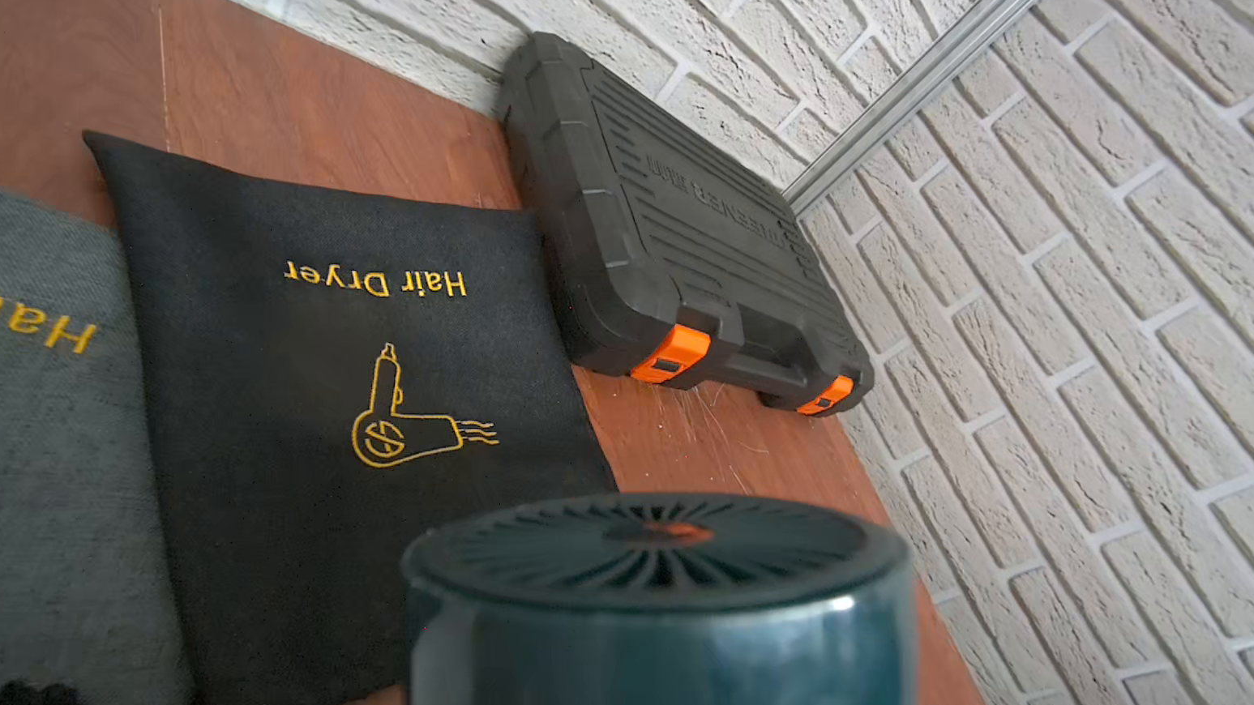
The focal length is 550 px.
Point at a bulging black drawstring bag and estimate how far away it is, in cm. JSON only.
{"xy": [362, 395], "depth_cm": 25.6}
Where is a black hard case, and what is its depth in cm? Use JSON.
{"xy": [675, 240], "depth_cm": 39.1}
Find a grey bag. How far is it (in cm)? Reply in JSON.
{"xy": [32, 547], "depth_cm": 16.0}
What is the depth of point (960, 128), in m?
0.65
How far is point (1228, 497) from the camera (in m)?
0.49
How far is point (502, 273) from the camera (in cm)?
35.1
